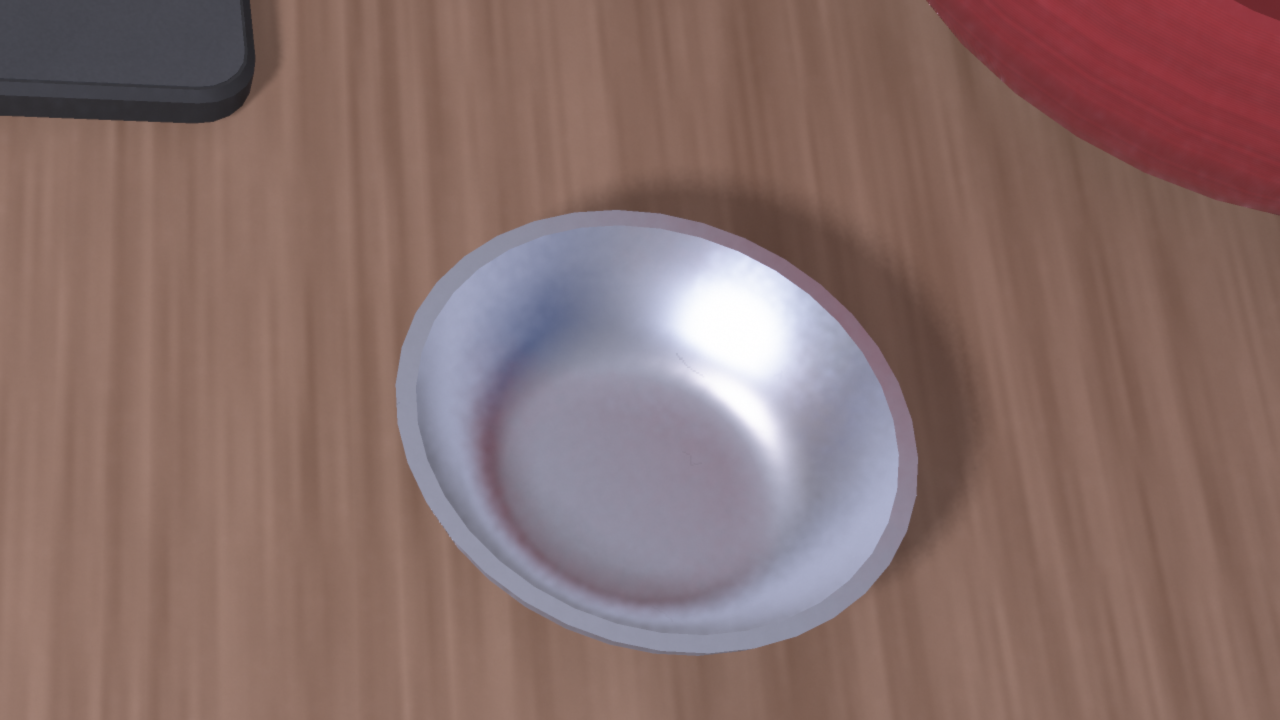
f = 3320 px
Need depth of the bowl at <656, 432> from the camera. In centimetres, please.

~50.9 cm

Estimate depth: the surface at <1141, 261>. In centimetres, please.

~55.9 cm

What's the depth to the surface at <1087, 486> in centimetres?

~52.8 cm

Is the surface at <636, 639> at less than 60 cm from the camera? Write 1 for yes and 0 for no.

1

